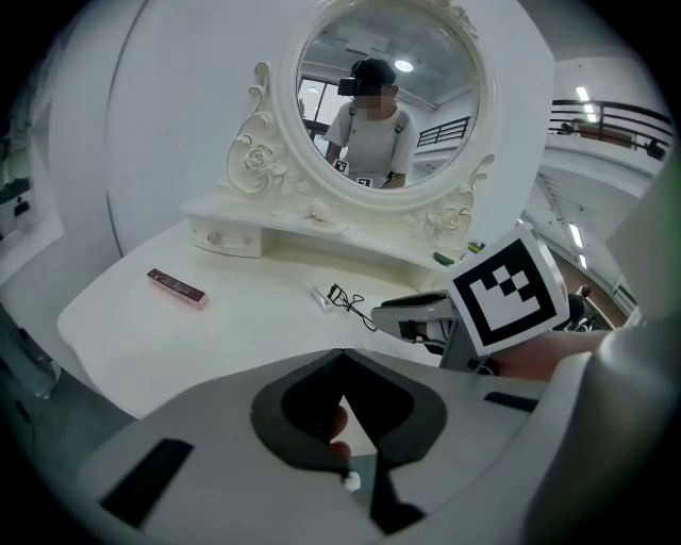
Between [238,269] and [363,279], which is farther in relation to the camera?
[363,279]

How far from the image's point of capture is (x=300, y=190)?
33.9 cm

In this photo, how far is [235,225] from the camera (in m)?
0.26

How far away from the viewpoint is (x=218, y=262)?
0.27 m

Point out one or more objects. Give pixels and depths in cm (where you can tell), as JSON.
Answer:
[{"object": "box", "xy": [177, 288]}, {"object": "curler", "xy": [346, 298], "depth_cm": 29.1}]

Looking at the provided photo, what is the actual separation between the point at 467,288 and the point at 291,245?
0.38m

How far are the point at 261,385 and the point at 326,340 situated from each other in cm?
15.5

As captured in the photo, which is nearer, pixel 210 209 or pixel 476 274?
pixel 476 274

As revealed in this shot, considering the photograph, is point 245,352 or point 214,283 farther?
point 214,283

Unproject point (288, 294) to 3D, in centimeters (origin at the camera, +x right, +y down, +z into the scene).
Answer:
(-8.5, 3.7, 25.9)

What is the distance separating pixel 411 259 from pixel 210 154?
20.73 inches

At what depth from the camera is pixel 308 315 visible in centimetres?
23.5

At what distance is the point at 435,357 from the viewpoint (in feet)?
0.74

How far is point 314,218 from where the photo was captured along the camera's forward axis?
322 mm

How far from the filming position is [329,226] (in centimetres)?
30.7

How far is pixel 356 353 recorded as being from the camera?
0.10 metres

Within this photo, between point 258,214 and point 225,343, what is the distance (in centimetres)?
22.4

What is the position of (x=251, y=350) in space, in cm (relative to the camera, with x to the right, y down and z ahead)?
(-10.4, 9.2, 16.4)
